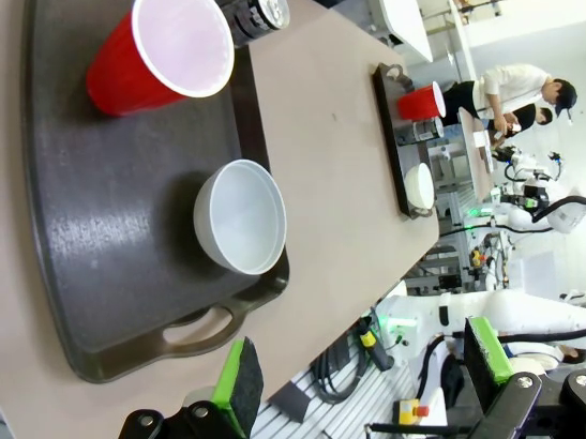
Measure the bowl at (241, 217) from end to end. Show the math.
True size ~ 11.7 cm
Edges: (239, 160), (239, 273)
Size in the image = 273 - 160 = 113 px
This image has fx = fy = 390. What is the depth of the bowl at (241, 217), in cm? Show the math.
Depth = focal length * true size / size in the image = 390 * 11.7 / 113 = 40.4 cm
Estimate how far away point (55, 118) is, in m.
0.259
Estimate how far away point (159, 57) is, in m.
0.303
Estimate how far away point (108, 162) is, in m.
0.308
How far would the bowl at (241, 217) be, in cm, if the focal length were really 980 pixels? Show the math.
Depth = focal length * true size / size in the image = 980 * 11.7 / 113 = 101.5 cm
